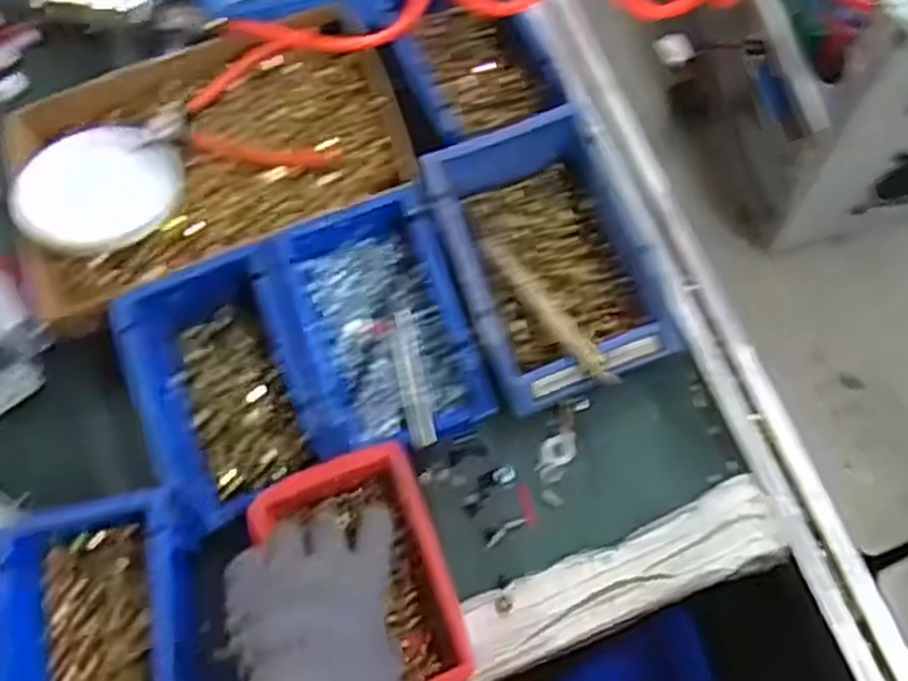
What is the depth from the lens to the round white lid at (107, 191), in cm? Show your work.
Opposite edges: (9, 191), (183, 191)
Physical size parallel to the image plane ≈ 12.3 cm
Size in the image = 183 − 9 = 174 px
Focal length ≈ 860 px
Distance from the camera = focal length × physical size / size in the image = 860 × 12.3 / 174 = 60.8 cm
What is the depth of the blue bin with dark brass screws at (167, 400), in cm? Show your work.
Opposite edges: (152, 282), (241, 515)
Physical size parallel to the image plane ≈ 16.5 cm
Size in the image = √((241 − 152)² + (515 − 282)²) = 249 px
Distance from the camera = focal length × physical size / size in the image = 860 × 16.5 / 249 = 57.0 cm
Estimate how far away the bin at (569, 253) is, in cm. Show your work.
Opposite edges: (502, 129), (597, 384)
Physical size parallel to the image plane ≈ 18.7 cm
Size in the image = √((597 − 502)² + (384 − 129)²) = 272 px
Distance from the camera = focal length × physical size / size in the image = 860 × 18.7 / 272 = 59.1 cm
